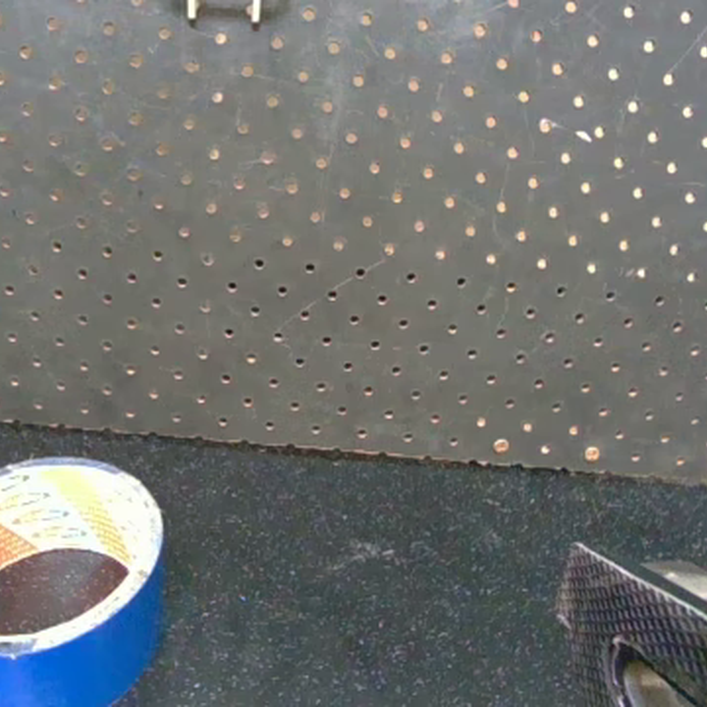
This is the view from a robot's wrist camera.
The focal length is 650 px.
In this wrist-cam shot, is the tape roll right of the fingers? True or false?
false
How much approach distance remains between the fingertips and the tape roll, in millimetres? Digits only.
137
